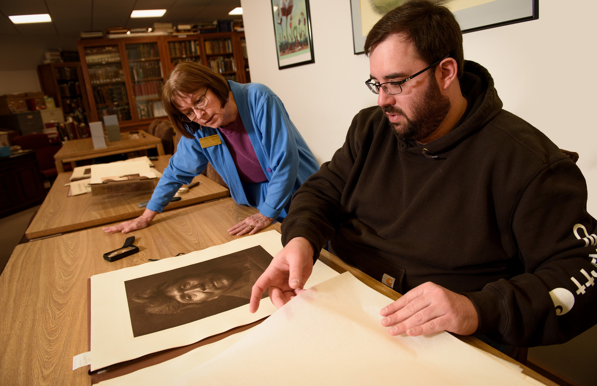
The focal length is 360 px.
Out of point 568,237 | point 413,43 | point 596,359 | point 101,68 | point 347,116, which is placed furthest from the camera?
point 101,68

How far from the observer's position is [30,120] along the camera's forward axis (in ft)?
20.8

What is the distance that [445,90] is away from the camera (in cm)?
89

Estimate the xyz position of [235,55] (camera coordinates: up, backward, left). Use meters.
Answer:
(2.65, -6.90, 1.21)

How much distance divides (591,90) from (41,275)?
184 centimetres

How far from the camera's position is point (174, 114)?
1.53 m

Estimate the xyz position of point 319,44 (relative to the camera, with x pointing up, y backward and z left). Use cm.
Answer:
(105, -253, -15)

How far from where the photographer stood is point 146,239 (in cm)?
126

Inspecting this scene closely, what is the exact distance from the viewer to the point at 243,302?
82 centimetres

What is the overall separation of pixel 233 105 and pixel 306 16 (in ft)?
4.44

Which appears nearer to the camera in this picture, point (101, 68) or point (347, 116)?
point (347, 116)

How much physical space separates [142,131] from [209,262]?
443 cm

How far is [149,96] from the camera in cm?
668

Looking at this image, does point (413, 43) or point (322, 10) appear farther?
point (322, 10)

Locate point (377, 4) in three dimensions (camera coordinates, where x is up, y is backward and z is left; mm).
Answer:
(1034, -1962, -432)

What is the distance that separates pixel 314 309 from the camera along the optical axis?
0.68m

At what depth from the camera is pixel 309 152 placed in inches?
72.5

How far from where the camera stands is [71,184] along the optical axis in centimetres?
209

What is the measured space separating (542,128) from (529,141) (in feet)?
2.45

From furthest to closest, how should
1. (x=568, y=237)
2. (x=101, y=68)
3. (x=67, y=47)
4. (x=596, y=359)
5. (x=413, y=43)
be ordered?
(x=67, y=47), (x=101, y=68), (x=596, y=359), (x=413, y=43), (x=568, y=237)

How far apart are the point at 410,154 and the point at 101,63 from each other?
6946mm

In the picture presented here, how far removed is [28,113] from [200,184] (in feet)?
20.5

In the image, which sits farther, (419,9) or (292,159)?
(292,159)
